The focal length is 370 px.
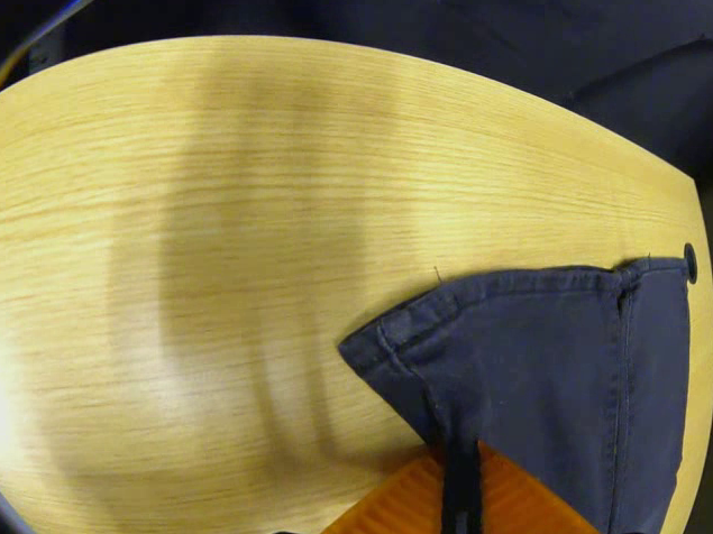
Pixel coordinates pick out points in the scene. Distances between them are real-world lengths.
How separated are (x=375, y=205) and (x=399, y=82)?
8.0 centimetres

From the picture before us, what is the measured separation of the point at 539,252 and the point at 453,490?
0.148 m

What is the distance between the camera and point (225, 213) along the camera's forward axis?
12.3cm

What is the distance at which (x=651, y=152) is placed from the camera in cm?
43.0

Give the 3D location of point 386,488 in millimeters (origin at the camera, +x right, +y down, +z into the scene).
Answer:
(4, 80, 96)

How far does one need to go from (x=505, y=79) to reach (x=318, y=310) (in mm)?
587

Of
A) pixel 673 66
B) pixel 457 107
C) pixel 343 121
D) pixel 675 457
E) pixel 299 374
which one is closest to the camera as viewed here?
pixel 299 374

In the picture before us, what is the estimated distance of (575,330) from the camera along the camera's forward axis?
173 mm

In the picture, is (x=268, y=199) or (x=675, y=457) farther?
(x=675, y=457)

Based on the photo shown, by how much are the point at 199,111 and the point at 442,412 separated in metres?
0.172

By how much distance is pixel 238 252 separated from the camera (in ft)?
0.405

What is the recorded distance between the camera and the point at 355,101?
0.150 m

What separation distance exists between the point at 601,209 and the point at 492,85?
129 millimetres

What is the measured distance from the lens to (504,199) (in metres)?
0.175

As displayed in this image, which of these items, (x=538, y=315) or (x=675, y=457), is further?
(x=675, y=457)

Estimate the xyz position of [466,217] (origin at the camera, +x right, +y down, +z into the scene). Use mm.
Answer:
(51, -28, 163)

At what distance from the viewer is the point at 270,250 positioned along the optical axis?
0.128 metres

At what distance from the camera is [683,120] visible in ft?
1.159

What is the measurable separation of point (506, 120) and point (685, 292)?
0.942 ft

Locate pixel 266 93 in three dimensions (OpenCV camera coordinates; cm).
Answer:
(-4.4, -8.2, 13.4)

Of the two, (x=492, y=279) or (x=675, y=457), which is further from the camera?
(x=675, y=457)

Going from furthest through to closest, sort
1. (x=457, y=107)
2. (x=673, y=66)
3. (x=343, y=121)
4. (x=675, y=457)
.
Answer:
(x=673, y=66)
(x=675, y=457)
(x=457, y=107)
(x=343, y=121)

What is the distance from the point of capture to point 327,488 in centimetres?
11.6
